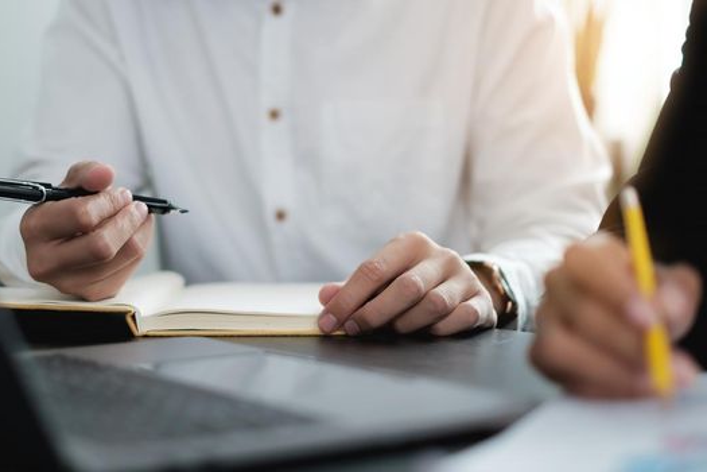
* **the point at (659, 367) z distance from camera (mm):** 627
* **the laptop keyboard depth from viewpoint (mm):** 634
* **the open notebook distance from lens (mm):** 901
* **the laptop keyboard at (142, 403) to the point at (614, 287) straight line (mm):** 232
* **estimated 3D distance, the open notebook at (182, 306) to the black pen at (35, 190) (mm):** 143
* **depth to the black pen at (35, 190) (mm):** 952
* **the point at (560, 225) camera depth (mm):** 1248
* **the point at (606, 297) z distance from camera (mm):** 660
